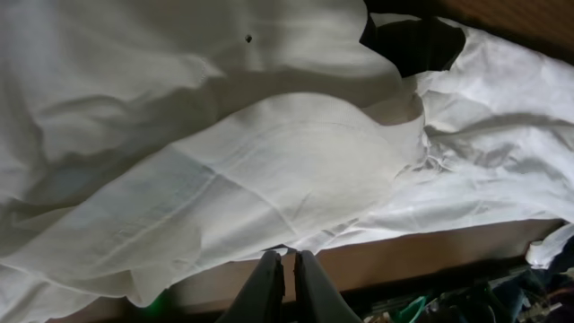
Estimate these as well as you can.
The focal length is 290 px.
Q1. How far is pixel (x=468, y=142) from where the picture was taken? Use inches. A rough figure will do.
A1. Estimated at 7 inches.

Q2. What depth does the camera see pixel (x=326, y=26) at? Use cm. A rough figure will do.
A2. Depth: 11 centimetres.

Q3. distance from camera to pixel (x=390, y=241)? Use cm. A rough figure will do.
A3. Its depth is about 30 centimetres.

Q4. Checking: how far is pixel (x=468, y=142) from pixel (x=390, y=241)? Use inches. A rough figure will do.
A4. Estimated: 6 inches.

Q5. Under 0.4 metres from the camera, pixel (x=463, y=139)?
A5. yes

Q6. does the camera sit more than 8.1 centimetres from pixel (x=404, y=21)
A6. yes

